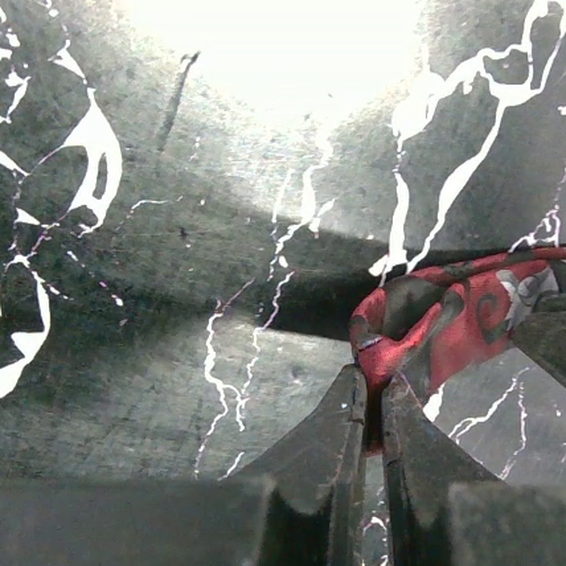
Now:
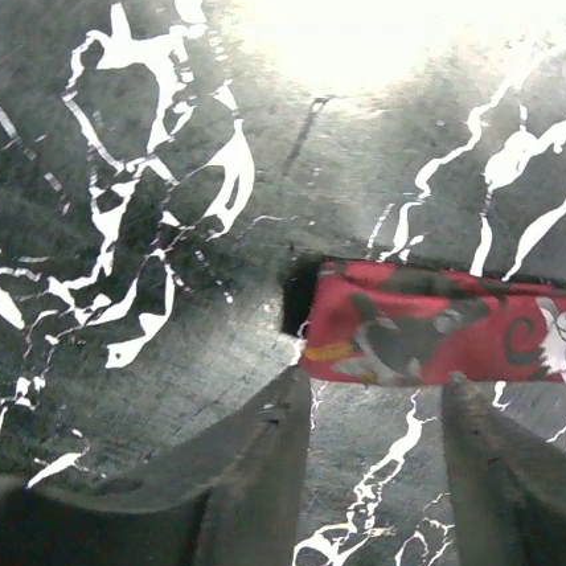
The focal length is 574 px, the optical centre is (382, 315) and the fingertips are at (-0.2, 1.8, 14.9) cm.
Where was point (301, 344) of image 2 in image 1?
[214, 340]
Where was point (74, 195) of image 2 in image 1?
out of view
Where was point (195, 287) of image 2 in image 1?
[74, 294]
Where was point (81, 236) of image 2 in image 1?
out of view
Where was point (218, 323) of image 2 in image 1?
[111, 331]
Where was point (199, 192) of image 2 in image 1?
[57, 181]
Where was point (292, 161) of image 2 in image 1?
[167, 133]
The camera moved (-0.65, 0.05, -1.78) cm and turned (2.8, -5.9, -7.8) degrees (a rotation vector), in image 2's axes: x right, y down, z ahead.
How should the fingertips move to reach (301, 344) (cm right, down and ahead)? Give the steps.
Same point in image 1: (214, 340)
Lens distortion: small
With the camera's turn undone = (214, 340) rotated by (-2.8, 5.9, 7.8) degrees = (272, 349)
Parallax in x = 272 - 301 = -29 px
Pixels from centre = 272 - 382 = -110 px
Depth = (focal length · move right - pixels from centre · move ahead) / parallax = (574 · (-0.65) - (-110) · (-1.78)) / (-29) = (-373.1 - 195.8) / (-29) = -568.9 / (-29) = 19.6 cm
Right of the camera = (x - centre x) · depth / focal length = (301 - 382) · 19.6 / 574 = -2.8 cm
Down from the camera = (y - centre y) · depth / focal length = (344 - 315) · 19.6 / 574 = 1.0 cm
Offset = (right, down, depth) - fingertips = (-2.8, 1.0, 19.6) - (-0.2, 1.8, 14.9) = (-2.6, -0.8, 4.7) cm
If I closed now, would that point be between the fingertips? no
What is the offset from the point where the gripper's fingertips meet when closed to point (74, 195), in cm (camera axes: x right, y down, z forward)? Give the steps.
Same point in image 1: out of view, so can't triangulate
Estimated depth ≈ 14.8 cm
Right of the camera = (x - centre x) · depth / focal length = (74 - 382) · 14.8 / 574 = -7.9 cm
Down from the camera = (y - centre y) · depth / focal length = (195 - 315) · 14.8 / 574 = -3.1 cm
Offset = (right, down, depth) - fingertips = (-7.9, -3.1, 14.8) - (-0.2, 1.8, 14.9) = (-7.7, -4.9, -0.1) cm
If I closed now, would that point be between the fingertips? no
